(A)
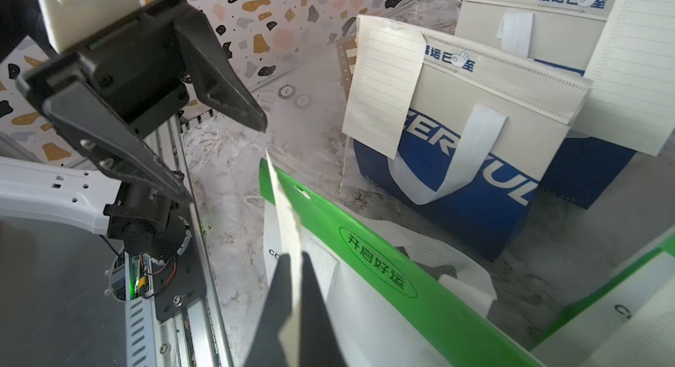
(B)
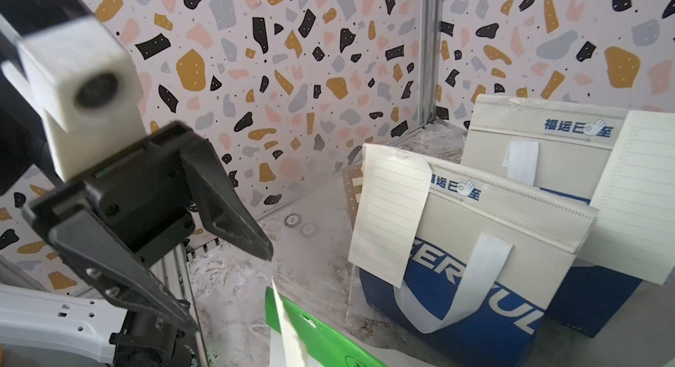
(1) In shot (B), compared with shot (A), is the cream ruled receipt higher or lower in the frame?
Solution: Lower.
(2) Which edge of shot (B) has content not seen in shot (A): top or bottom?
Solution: Top.
